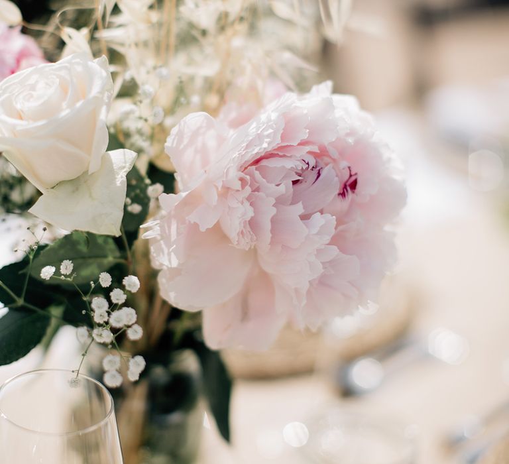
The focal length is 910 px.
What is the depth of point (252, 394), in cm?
69.1
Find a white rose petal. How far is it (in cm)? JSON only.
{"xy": [90, 197], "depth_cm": 39.1}
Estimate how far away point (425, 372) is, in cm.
71.0
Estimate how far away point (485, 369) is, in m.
0.714
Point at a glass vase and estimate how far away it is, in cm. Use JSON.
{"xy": [162, 412], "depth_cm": 53.2}
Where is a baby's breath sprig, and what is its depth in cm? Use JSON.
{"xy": [109, 325], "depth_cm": 40.5}
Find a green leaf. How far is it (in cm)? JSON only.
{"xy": [216, 387], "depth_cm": 53.0}
